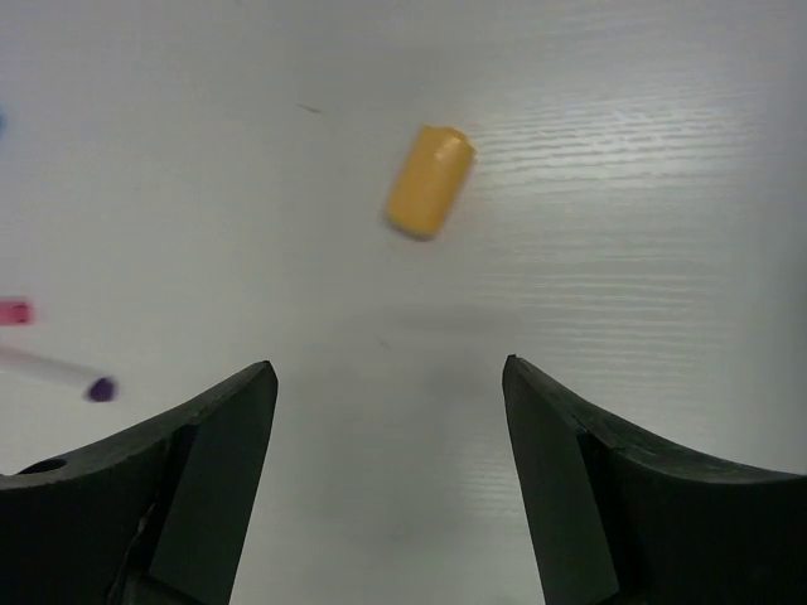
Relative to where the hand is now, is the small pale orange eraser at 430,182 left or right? Right
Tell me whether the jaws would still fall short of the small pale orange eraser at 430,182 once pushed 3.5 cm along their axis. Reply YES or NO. YES
